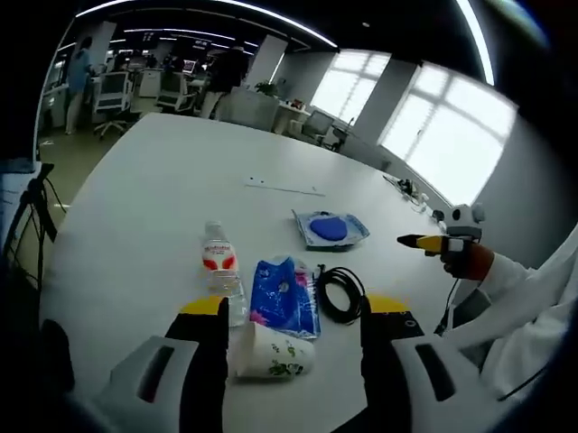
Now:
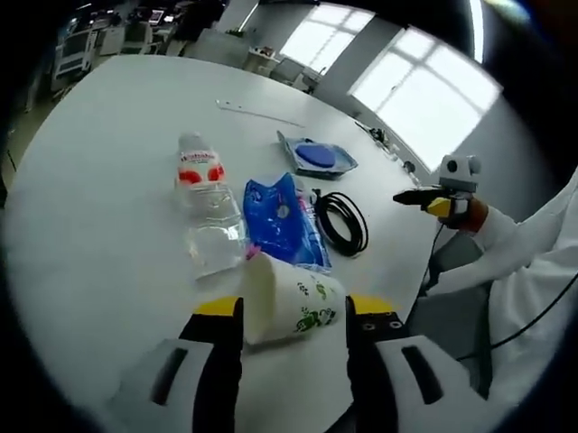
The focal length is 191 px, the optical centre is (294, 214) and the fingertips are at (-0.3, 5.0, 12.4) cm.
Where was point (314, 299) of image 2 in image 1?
[284, 356]
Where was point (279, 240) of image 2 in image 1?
[277, 310]
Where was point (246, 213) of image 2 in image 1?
[254, 287]
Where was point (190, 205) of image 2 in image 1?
[209, 279]
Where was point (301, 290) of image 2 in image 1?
[273, 349]
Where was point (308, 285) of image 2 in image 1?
[280, 346]
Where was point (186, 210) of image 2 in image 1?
[206, 282]
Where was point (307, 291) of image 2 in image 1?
[278, 350]
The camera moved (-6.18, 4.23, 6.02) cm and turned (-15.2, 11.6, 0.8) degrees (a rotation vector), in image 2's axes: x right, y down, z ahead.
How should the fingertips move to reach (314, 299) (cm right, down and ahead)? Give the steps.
Match in image 1: (284, 356)
Lens distortion: large, but it has little effect on this depth
Corrected for the turn = (284, 356) rotated by (15.2, -11.6, -0.8) degrees = (250, 292)
Shift in x = 250 - 314 = -64 px
Pixels from centre = 250 - 294 = -44 px
Depth = (focal length * move right - pixels from centre * move ahead) / shift = (191 * (-6.18) - (-44) * 6.02) / (-64) = (-1180.38 - (-264.88)) / (-64) = -915.5 / (-64) = 14.3 cm
Right of the camera: about 1.6 cm
Down from the camera: about 6.9 cm
Offset = (right, down, depth) - fingertips = (1.6, 6.9, 14.3) - (-0.3, 5.0, 12.4) = (1.9, 1.9, 1.9) cm
Would closing now pinch that exact spot? no
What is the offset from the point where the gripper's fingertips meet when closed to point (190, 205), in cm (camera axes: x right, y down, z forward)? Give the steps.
Match in image 1: (209, 279)
Lens distortion: too large to triangulate
Estimated depth: about 14.4 cm
Right of the camera: about -8.9 cm
Down from the camera: about -0.8 cm
Offset = (right, down, depth) - fingertips = (-8.9, -0.8, 14.4) - (-0.3, 5.0, 12.4) = (-8.6, -5.8, 2.0) cm
Would closing now pinch that exact spot? no
